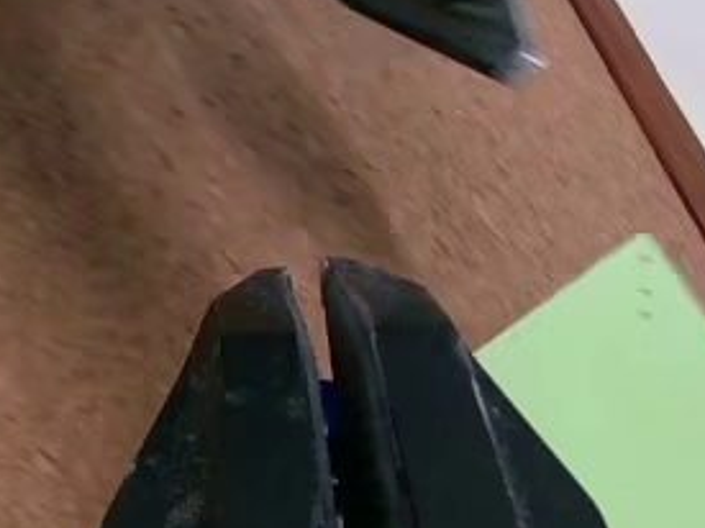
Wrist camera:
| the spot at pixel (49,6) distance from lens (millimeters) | 182 |
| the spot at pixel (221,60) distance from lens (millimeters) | 200 |
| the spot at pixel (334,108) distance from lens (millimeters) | 211 |
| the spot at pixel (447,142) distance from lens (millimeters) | 225 |
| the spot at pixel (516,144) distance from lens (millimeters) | 240 |
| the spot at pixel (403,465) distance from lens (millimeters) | 71 |
